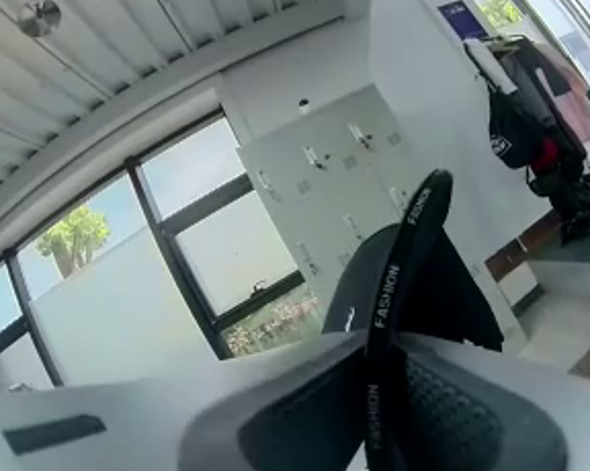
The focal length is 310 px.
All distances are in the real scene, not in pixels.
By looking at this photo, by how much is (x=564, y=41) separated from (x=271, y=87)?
11.143 ft

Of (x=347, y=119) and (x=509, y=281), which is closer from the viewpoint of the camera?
(x=347, y=119)

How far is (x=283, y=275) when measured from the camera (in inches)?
95.75

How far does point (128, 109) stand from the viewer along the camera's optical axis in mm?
2203

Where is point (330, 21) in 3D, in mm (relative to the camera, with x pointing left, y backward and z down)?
(-212, -2180, -1746)

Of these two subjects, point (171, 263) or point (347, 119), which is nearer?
point (347, 119)

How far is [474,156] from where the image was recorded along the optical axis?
6.633 feet

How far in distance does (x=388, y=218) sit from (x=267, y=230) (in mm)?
1085

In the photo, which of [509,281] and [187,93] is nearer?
[509,281]

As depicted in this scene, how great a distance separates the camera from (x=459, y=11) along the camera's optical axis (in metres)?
2.034

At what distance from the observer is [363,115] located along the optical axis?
5.461 feet

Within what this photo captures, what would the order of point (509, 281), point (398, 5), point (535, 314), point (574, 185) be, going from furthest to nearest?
point (398, 5) > point (509, 281) > point (535, 314) > point (574, 185)

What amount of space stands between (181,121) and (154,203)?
2.293ft

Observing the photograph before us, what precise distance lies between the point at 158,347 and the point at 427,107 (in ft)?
9.455

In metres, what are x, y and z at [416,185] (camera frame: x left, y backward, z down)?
(-0.674, -1.619, -0.275)

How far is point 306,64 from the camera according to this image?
2.188m

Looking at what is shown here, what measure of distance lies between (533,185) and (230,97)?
7.337 feet

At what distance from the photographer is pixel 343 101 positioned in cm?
168.0

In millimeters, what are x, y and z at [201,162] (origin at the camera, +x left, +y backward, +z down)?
(778, -2556, -575)

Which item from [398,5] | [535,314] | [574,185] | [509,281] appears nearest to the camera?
[574,185]

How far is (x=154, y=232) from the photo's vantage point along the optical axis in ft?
8.315

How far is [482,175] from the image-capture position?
2.013 metres

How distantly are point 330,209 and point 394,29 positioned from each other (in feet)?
5.683
